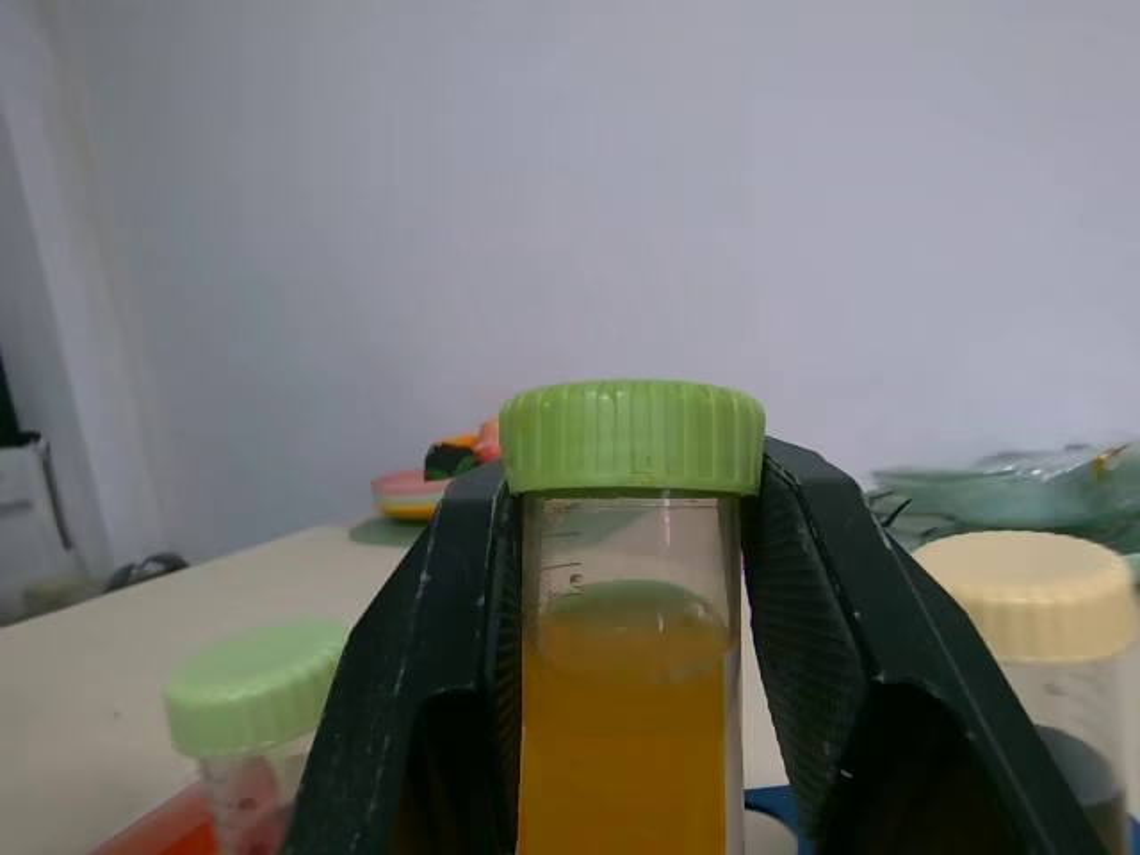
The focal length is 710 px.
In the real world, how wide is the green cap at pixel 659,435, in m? 0.012 m.
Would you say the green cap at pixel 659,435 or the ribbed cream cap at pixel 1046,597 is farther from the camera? The ribbed cream cap.
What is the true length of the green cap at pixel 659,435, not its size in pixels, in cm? 3.1 cm.
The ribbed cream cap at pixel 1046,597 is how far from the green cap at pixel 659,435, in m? 0.085 m.
